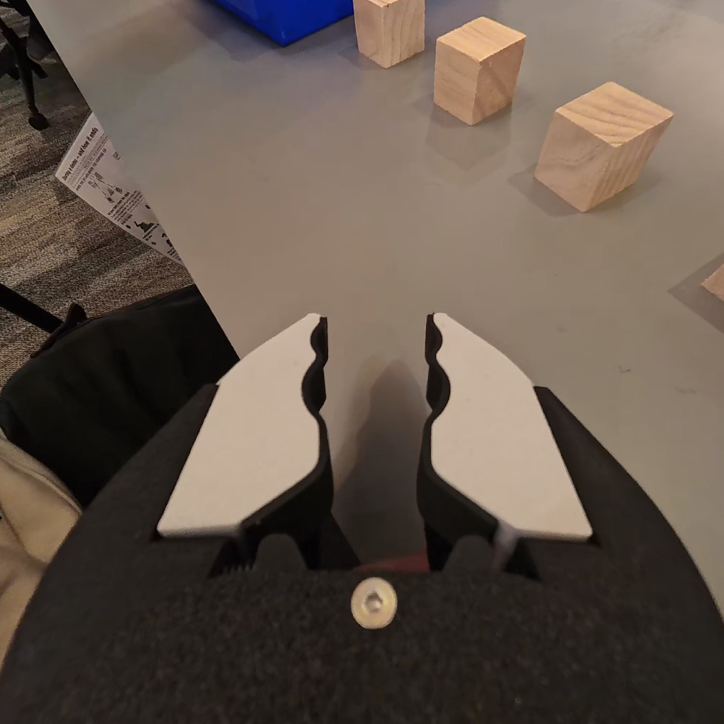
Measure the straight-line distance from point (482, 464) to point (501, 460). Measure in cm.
~0.4 centimeters
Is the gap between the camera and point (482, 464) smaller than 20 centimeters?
yes
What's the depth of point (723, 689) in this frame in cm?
~4.5 centimeters
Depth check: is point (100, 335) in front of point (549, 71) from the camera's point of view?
no
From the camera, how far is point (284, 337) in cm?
~11.2 centimeters
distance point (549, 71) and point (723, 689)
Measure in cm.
~33.9 centimeters
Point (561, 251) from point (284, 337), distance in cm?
~15.5 centimeters
